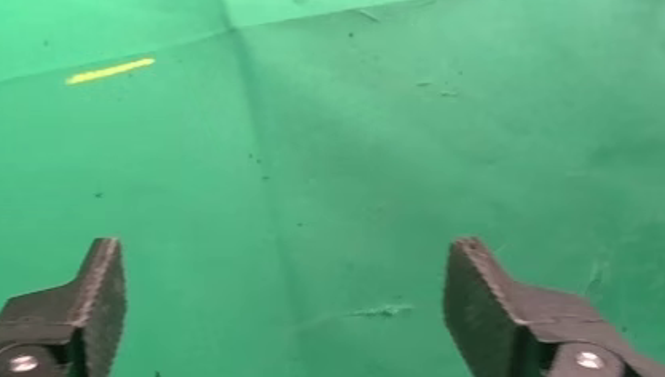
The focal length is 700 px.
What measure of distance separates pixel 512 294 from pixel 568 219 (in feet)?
0.71

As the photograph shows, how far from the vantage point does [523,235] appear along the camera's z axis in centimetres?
33.1

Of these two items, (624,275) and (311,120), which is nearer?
(624,275)

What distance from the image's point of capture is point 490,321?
13.5 centimetres

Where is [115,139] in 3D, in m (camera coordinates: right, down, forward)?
(-0.117, -0.026, 0.364)

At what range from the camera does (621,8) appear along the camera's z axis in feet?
1.35

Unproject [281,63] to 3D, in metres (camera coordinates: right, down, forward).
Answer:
(-0.030, -0.069, 0.394)

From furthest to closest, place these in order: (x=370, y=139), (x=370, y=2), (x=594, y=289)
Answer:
(x=370, y=2) → (x=370, y=139) → (x=594, y=289)

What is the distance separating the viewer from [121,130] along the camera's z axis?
1.208 feet

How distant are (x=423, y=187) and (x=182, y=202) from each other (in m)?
0.12

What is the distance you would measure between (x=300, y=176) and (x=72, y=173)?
0.12 metres

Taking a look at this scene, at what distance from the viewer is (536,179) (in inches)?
13.72

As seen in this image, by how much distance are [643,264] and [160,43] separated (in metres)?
0.28

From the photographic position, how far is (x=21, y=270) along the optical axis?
32.1 centimetres

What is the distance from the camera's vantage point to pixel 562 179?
0.35m

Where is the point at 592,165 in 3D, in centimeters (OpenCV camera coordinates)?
(12.4, -1.0, 35.3)

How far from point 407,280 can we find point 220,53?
17.3cm

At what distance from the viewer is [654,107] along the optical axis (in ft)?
1.22

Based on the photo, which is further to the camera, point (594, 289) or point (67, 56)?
point (67, 56)

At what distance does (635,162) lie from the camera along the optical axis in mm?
354

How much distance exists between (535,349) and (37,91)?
0.34 m

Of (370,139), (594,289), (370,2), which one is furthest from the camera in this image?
(370,2)

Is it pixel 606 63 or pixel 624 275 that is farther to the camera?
pixel 606 63
